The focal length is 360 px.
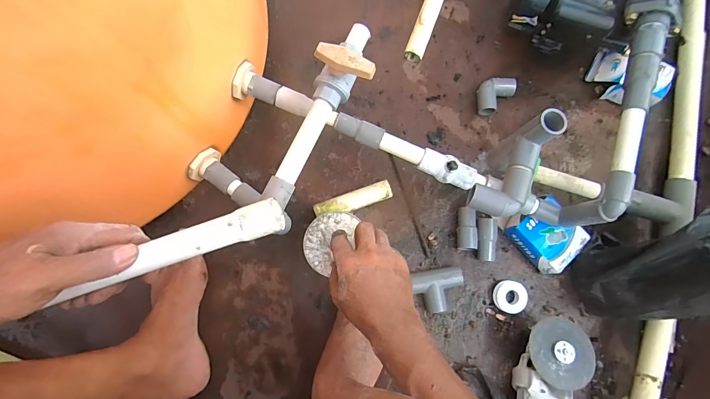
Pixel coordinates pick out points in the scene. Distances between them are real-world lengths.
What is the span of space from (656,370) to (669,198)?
0.271 metres

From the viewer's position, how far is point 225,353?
0.593 m

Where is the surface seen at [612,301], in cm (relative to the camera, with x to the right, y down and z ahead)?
(38.6, 15.3, 54.4)

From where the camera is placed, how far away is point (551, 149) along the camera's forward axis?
0.668 m

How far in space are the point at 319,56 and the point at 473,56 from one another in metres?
0.395

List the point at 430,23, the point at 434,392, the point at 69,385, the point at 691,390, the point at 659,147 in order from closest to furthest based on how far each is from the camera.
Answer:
the point at 434,392 → the point at 69,385 → the point at 430,23 → the point at 691,390 → the point at 659,147

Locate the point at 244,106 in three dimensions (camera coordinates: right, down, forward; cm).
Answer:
(-18.5, -15.6, 60.7)

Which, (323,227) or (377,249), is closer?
(377,249)

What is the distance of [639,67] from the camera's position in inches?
20.47

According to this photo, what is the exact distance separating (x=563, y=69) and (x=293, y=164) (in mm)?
579

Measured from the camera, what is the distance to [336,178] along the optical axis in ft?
2.149

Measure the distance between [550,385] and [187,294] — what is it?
0.546m

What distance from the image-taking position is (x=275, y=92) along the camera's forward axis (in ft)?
1.792

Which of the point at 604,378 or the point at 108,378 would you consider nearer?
the point at 108,378

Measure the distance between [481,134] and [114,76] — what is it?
22.25 inches

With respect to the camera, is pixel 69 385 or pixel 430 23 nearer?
pixel 69 385

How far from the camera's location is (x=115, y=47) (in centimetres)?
31.8

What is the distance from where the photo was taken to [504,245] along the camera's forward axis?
0.632 meters

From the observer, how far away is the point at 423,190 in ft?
2.130

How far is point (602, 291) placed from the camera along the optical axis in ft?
1.829

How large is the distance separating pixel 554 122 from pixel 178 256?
43.6 cm

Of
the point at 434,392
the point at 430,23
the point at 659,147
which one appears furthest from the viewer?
the point at 659,147

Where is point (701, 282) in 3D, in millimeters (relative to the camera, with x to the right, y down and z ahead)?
(452, 108, 472)
